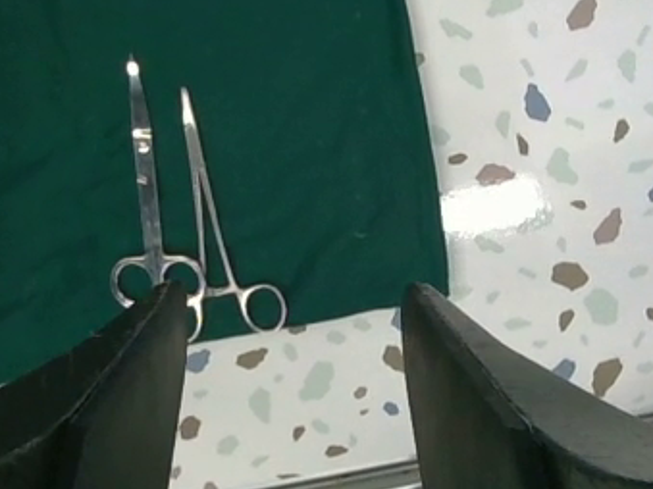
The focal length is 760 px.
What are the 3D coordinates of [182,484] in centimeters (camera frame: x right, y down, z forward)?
(-8.7, 14.3, 45.6)

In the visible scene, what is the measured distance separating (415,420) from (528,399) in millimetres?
51

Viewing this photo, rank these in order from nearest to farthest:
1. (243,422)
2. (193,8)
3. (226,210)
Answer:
1. (193,8)
2. (226,210)
3. (243,422)

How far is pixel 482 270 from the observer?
0.431 meters

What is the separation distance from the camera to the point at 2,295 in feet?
1.365

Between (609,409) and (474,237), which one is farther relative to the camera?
(474,237)

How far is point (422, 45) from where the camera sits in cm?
39.8

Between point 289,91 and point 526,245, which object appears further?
point 526,245

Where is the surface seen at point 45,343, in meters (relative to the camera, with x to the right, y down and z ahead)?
(-0.159, 0.056, 0.424)

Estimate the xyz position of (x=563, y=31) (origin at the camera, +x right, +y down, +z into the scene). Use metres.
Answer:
(0.125, -0.113, 0.400)

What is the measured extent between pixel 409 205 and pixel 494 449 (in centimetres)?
33.1

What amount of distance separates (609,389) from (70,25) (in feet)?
1.198

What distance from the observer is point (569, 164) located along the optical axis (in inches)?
16.45

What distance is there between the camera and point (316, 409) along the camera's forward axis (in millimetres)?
447

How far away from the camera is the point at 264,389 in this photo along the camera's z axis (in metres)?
0.443

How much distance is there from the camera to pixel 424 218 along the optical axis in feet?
1.354

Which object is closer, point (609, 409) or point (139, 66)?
point (609, 409)

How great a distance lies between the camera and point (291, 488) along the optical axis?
0.459 meters

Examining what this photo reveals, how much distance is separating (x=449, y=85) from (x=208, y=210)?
146 mm

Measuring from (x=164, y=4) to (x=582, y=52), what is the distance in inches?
8.73

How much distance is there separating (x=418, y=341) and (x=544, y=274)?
0.316 m

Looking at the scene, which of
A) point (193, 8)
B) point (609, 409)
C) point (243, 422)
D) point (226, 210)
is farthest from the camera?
point (243, 422)

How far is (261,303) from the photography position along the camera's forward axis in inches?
16.68
